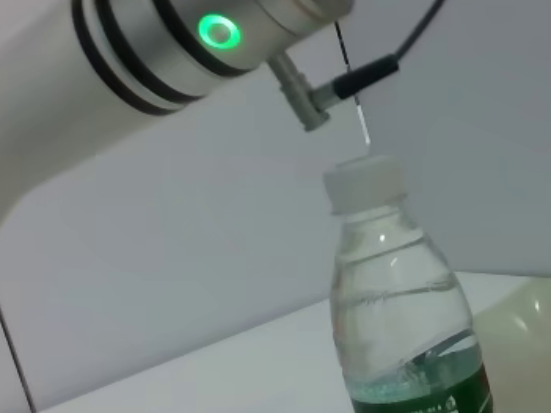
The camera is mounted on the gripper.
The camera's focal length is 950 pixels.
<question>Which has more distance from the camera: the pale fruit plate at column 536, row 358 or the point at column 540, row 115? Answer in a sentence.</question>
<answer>When the point at column 540, row 115 and the pale fruit plate at column 536, row 358 are compared by camera distance, the farther is the point at column 540, row 115.</answer>
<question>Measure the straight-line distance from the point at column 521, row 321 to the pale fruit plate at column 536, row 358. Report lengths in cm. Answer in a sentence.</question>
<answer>The point at column 521, row 321 and the pale fruit plate at column 536, row 358 are 2.5 cm apart.</answer>
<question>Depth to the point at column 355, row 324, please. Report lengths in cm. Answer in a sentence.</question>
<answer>In camera coordinates, the point at column 355, row 324 has a depth of 38.5 cm.</answer>
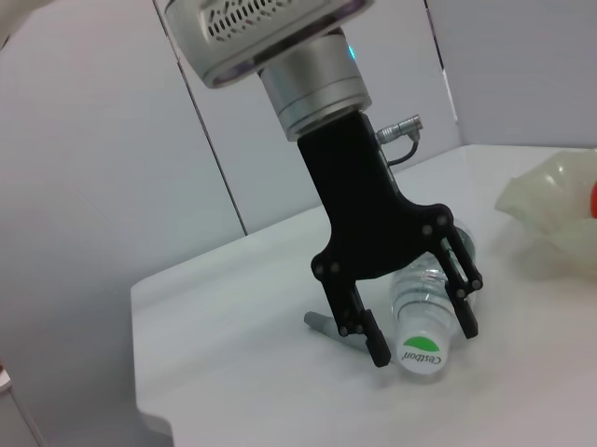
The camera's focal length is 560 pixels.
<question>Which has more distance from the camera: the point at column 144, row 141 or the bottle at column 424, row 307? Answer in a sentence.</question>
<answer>When the bottle at column 424, row 307 and the point at column 144, row 141 are compared by camera distance, the farther is the point at column 144, row 141.</answer>
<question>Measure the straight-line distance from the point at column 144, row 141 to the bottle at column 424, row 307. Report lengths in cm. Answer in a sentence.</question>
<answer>The point at column 144, row 141 and the bottle at column 424, row 307 are 57.4 cm apart.</answer>
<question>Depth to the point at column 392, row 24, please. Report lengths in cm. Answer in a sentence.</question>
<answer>In camera coordinates, the point at column 392, row 24 has a depth of 89.6 cm.</answer>
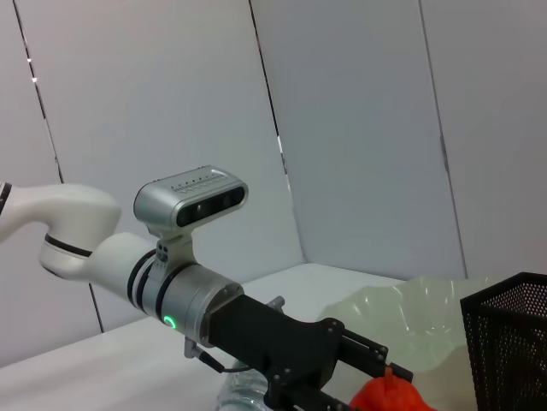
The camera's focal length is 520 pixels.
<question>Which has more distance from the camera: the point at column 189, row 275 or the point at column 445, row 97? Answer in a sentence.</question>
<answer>When the point at column 445, row 97 and the point at column 189, row 275 are compared by camera distance, the farther is the point at column 445, row 97.</answer>
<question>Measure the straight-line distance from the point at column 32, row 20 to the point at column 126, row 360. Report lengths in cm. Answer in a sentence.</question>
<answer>The point at column 32, row 20 and the point at column 126, row 360 are 54.3 cm apart.</answer>
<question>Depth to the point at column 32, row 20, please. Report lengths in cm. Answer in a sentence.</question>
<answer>In camera coordinates, the point at column 32, row 20 has a depth of 81.8 cm.</answer>
